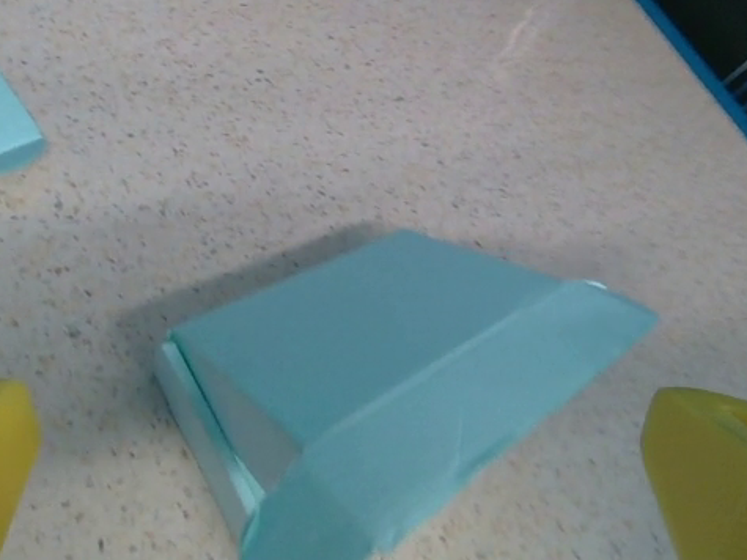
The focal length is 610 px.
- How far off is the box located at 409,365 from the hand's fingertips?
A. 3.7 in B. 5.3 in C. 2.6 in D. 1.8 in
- B. 5.3 in
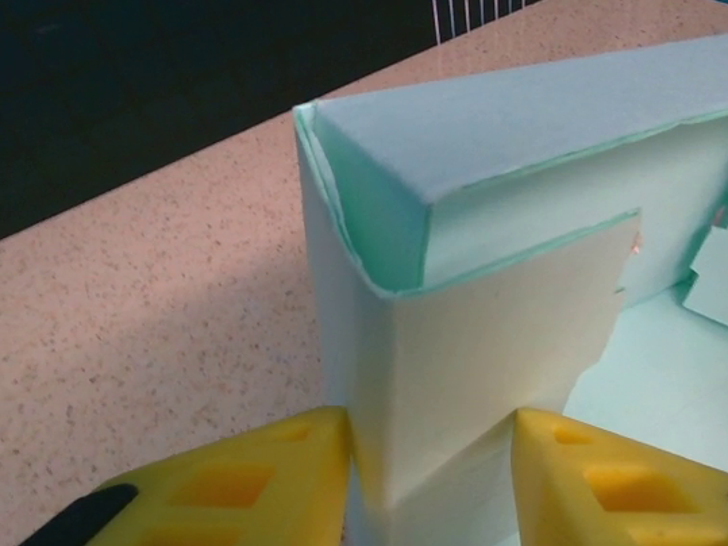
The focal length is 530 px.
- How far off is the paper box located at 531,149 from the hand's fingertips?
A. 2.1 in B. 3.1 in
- A. 2.1 in
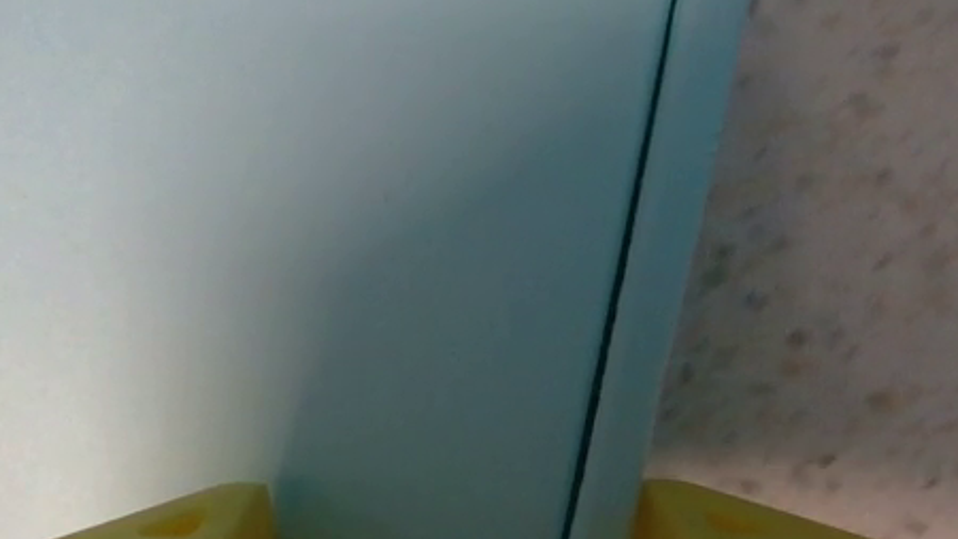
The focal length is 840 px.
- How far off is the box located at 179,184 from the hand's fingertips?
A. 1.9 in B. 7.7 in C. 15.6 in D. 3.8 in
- A. 1.9 in
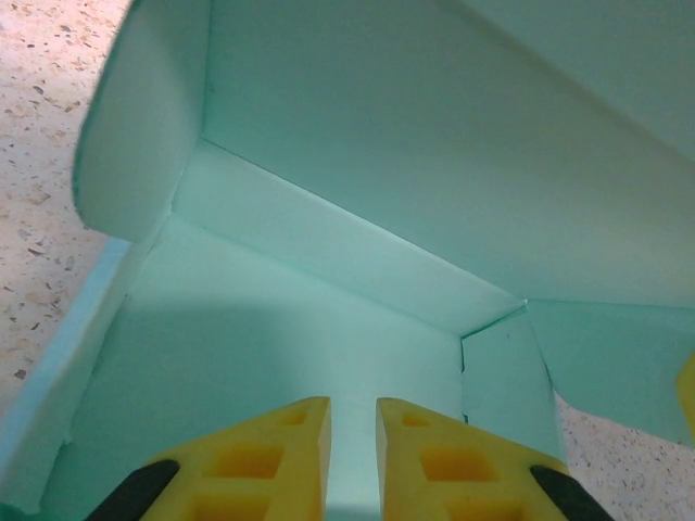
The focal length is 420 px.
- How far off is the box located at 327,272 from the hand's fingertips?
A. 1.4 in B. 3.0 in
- B. 3.0 in
